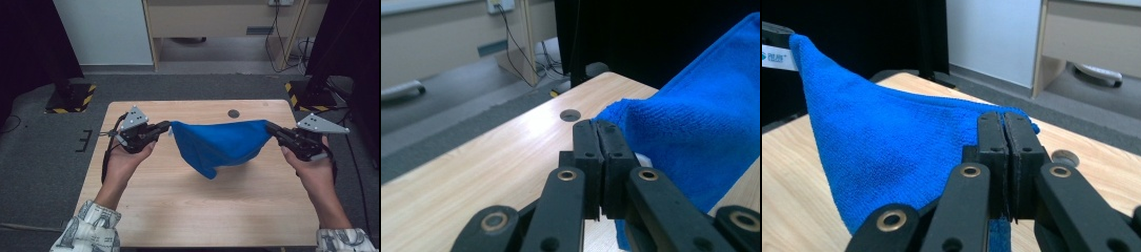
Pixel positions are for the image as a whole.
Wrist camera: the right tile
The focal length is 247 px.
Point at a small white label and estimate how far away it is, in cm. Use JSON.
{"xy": [777, 57], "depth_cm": 24.1}
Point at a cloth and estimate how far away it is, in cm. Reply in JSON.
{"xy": [886, 145], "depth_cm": 15.3}
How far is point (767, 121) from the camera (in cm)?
123.1
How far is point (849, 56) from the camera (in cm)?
143.5
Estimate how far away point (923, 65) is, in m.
1.826
